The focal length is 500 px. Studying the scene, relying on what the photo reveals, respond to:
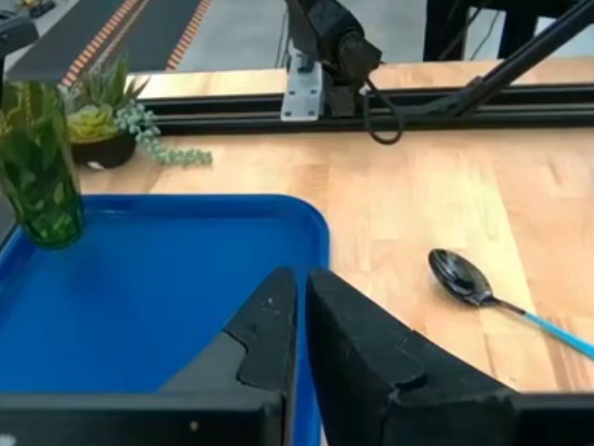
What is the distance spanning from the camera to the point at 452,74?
72.8 cm

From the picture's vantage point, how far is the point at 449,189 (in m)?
0.567

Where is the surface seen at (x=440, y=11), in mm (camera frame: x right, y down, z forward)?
(251, -373, 890)

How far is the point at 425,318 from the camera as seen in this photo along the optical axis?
45.4 cm

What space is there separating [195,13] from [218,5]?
0.160m

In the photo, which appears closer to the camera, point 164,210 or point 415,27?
point 164,210

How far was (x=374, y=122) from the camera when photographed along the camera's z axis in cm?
65.3

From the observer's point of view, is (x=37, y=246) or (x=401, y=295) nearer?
(x=401, y=295)

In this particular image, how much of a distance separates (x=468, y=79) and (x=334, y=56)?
227 millimetres

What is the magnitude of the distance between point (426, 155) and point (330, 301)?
553 mm

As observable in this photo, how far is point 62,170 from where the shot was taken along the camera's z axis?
47.2 centimetres

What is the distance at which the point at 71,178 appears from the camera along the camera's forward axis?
49.4 cm

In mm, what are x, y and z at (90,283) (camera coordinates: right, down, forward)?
(-218, 63, 510)

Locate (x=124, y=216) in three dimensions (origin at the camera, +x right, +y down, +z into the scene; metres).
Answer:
(-0.205, -0.007, 0.576)

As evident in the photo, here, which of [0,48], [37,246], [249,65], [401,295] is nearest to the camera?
[0,48]

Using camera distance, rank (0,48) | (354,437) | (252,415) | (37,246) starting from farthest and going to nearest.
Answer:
(37,246) → (0,48) → (354,437) → (252,415)

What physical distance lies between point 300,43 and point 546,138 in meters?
0.319

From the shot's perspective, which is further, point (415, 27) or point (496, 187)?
point (415, 27)

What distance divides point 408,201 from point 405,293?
125 millimetres

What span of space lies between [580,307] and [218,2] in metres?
3.171

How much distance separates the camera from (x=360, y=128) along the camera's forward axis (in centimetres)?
65.5

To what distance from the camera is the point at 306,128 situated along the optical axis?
2.168 ft

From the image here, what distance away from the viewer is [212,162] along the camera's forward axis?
63.7 centimetres
